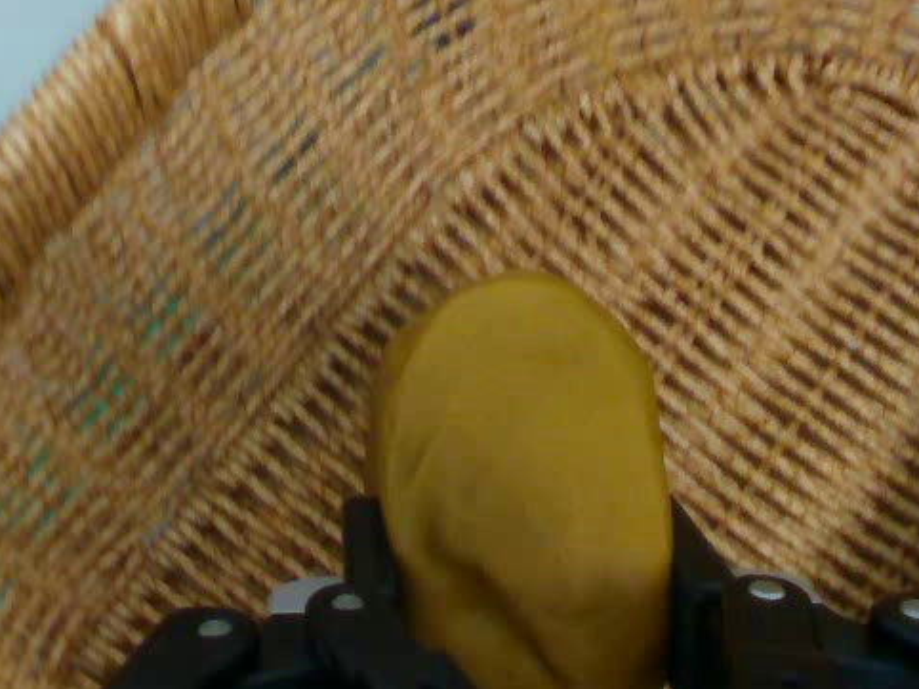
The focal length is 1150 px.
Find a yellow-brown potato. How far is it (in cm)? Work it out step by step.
Pixel: (525, 493)
Edge pixels: (385, 522), (666, 490)
Span in the image = √((666 − 385)² + (522 − 490)²) = 283 px
Physical span ≈ 4.1 cm
Depth = focal length × physical span ÷ span in the image = 1150 × 4.1 ÷ 283 = 16.7 cm
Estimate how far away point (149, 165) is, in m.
0.21
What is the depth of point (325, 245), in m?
0.24
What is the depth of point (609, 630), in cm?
16.4
